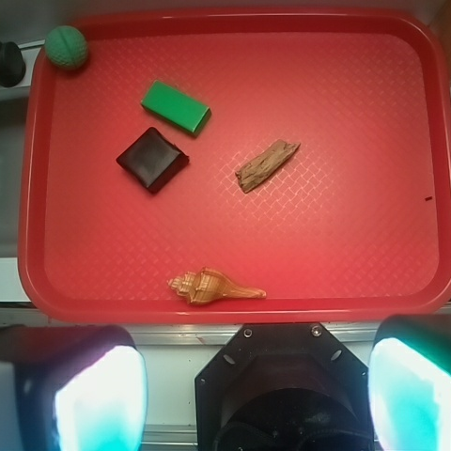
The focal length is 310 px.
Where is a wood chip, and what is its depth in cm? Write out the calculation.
Location: (267, 166)
Edges: (239, 184), (294, 142)
Size in the image = sqrt((294 - 239)**2 + (184 - 142)**2) = 69 px
Real size ~ 7.0 cm
Distance from the camera = focal length * real size / size in the image = 310 * 7.0 / 69 = 31.4 cm
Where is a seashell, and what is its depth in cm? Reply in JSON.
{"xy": [213, 286], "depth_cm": 27.5}
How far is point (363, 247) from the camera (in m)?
0.30
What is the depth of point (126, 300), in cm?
29.8
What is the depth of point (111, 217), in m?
0.31
